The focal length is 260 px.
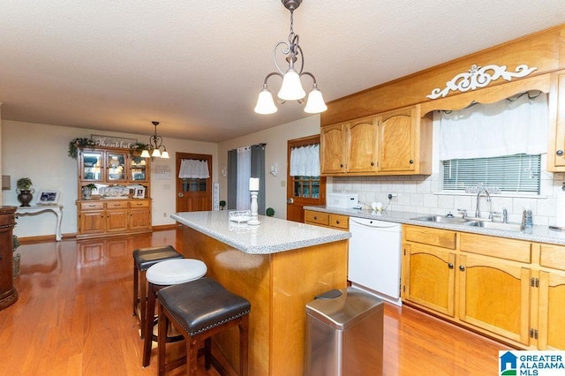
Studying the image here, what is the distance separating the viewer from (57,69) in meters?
2.67

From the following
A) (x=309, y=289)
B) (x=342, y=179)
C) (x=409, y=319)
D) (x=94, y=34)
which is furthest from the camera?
(x=342, y=179)

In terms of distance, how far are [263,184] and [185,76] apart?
304cm

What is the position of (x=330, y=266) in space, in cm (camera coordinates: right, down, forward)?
(32, 52, 174)

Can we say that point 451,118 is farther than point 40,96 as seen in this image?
No

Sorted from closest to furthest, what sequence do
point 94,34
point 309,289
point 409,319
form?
1. point 309,289
2. point 94,34
3. point 409,319

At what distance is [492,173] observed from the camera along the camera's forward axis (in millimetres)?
2592

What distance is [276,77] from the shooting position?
9.37ft

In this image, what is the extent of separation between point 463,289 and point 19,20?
4.05 metres

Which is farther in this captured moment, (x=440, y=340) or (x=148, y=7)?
(x=440, y=340)

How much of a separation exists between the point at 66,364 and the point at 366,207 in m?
3.33

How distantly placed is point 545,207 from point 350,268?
1895mm

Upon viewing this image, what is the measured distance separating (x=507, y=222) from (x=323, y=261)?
6.25 feet

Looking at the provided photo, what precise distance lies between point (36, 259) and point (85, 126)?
2837 millimetres

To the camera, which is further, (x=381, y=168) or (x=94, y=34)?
(x=381, y=168)

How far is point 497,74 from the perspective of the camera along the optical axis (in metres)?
2.20

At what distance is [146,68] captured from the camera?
2.64 meters

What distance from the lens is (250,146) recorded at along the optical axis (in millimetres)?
5969

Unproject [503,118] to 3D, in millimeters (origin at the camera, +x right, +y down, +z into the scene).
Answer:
(2083, -653, 2447)

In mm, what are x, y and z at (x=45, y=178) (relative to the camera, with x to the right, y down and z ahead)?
(-4924, -193, 5398)

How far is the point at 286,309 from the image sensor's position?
1.53m

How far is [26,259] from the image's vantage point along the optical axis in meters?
4.15

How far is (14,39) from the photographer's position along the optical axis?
6.94ft
